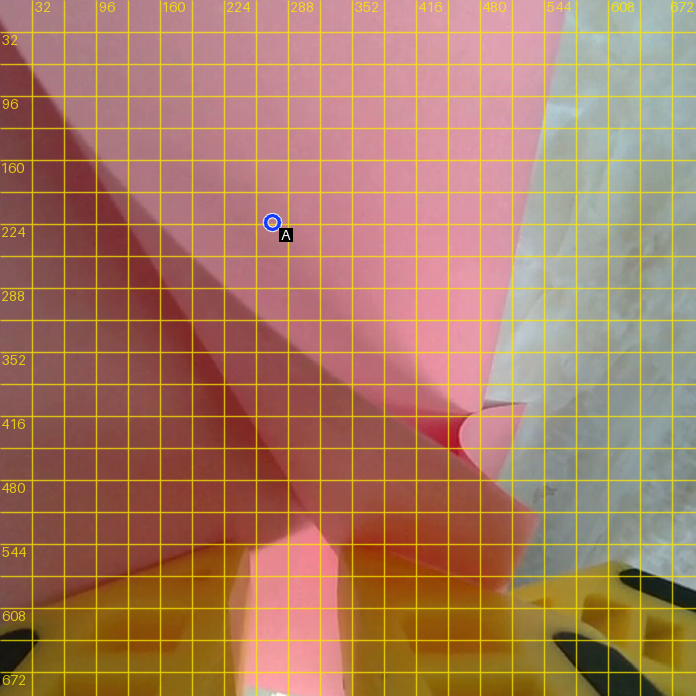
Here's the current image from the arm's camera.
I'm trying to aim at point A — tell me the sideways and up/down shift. You point straight at point A after moving 0.1 inches to the left and 2.2 inches up.
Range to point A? The estimated depth of point A from the camera is 2.9 inches.
